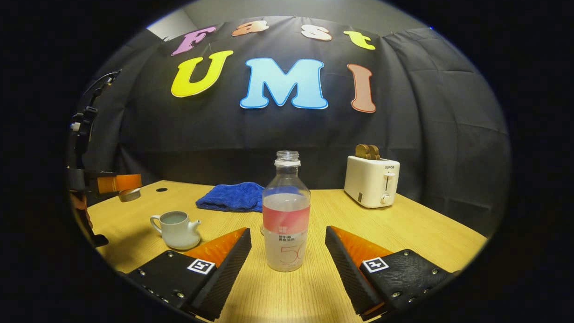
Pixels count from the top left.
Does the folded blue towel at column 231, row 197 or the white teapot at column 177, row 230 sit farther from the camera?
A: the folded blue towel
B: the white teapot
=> A
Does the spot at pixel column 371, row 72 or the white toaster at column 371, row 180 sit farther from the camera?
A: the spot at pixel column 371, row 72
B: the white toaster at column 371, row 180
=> A
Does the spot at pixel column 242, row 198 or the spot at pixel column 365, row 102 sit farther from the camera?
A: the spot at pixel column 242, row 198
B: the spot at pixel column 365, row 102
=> B
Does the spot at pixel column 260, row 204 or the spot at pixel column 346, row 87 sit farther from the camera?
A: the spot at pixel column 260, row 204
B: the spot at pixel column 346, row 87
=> B
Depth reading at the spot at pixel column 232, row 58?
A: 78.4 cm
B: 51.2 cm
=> B
